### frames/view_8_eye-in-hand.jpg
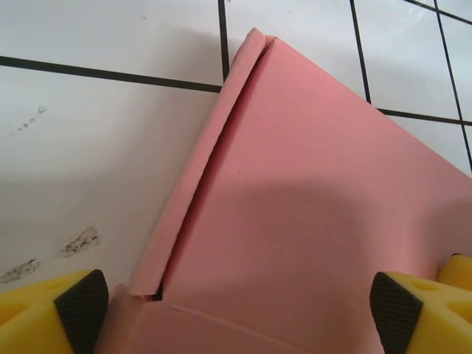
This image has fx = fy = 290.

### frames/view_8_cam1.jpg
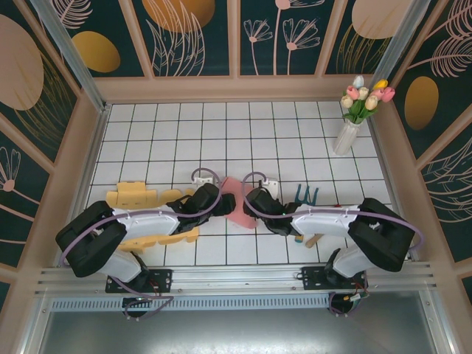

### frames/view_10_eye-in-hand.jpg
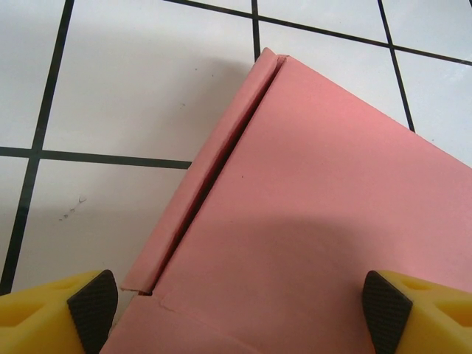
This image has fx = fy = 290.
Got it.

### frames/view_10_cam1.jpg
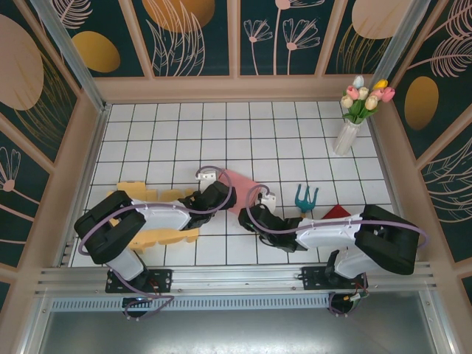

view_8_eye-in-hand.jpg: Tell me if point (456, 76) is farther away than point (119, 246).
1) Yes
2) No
1

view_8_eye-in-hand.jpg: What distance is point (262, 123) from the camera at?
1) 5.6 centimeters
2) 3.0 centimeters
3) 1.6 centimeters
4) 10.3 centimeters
4

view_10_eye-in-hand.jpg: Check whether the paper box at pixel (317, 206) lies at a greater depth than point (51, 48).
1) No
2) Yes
1

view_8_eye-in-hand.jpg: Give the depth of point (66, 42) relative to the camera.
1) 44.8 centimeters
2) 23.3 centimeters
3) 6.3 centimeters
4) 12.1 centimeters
4

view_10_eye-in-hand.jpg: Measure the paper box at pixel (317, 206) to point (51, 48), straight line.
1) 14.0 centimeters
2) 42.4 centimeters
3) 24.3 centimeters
1

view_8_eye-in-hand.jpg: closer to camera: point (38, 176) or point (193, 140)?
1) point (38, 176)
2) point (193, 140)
1

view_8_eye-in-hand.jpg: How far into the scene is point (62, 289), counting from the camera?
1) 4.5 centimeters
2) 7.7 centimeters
2

